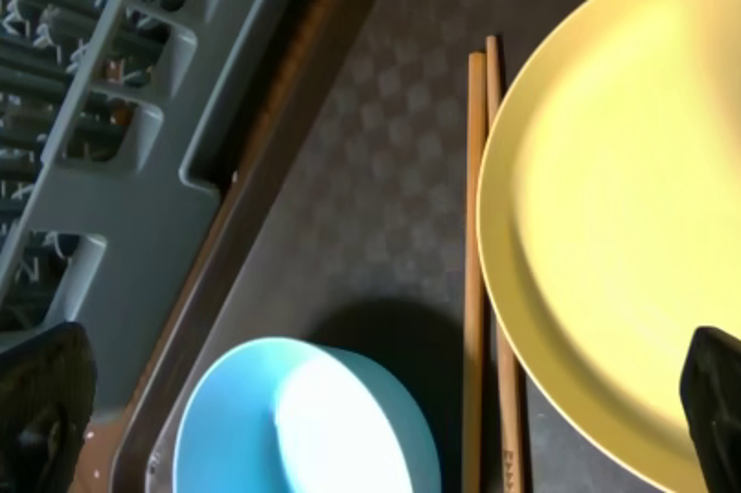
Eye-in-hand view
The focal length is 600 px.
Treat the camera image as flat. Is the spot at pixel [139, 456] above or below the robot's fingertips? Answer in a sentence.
The spot at pixel [139, 456] appears below the robot's fingertips in the camera image.
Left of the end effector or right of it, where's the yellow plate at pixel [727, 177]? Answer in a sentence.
In the photo, the yellow plate at pixel [727, 177] is found to the right of the gripper.
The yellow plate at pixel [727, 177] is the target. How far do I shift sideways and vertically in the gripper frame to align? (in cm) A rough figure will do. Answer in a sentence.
It's 12 centimeters right and 2 centimeters down in the gripper's frame.
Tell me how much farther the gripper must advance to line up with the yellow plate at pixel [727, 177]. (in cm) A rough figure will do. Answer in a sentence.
To be level with the yellow plate at pixel [727, 177], the gripper must still advance 12 centimeters.
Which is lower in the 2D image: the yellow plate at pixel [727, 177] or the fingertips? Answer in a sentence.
The fingertips are lower in the 2D image.
